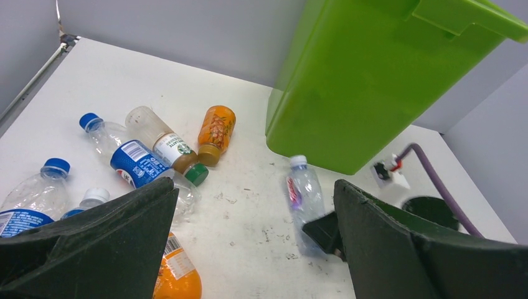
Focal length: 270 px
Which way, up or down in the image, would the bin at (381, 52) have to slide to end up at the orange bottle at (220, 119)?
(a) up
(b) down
b

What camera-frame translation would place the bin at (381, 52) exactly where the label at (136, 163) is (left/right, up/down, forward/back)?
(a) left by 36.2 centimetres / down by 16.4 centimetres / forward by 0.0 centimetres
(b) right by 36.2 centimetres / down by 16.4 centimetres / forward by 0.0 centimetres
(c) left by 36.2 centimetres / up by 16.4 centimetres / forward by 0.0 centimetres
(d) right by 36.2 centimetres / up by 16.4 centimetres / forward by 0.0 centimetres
a

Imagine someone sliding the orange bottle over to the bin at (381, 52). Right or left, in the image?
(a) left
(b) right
b

